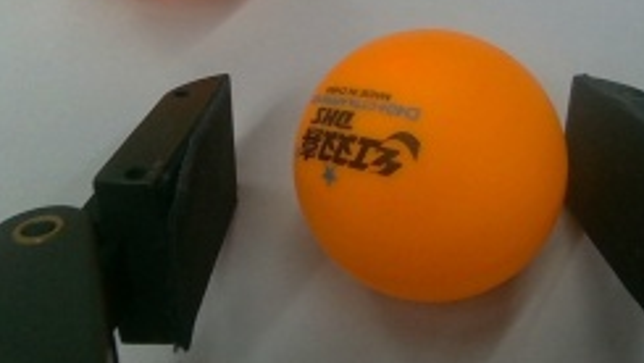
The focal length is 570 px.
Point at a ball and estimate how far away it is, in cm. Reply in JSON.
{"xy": [432, 143], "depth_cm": 6.3}
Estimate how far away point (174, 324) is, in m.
0.07
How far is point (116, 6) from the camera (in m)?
0.13
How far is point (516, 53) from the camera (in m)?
0.12
